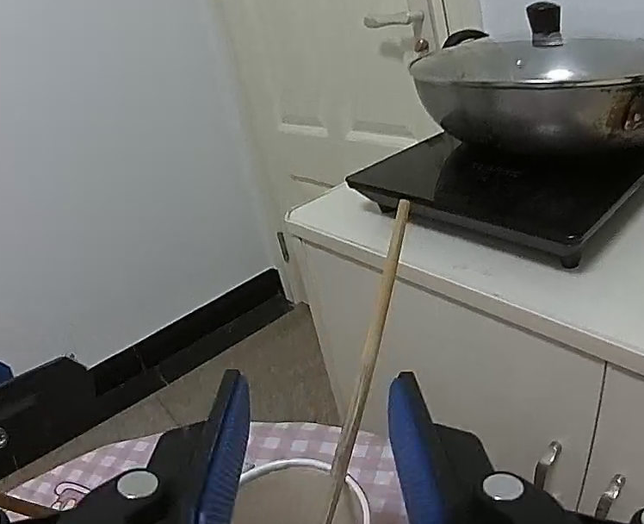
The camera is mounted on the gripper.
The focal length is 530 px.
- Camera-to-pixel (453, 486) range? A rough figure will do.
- Roughly 8 centimetres.
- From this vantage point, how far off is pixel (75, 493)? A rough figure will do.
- Roughly 39 centimetres.
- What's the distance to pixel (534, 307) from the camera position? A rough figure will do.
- Roughly 38 centimetres.
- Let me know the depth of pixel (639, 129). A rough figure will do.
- Roughly 41 centimetres.
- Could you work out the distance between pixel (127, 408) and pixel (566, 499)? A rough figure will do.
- Roughly 144 centimetres.
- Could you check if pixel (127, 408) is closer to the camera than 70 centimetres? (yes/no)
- No.
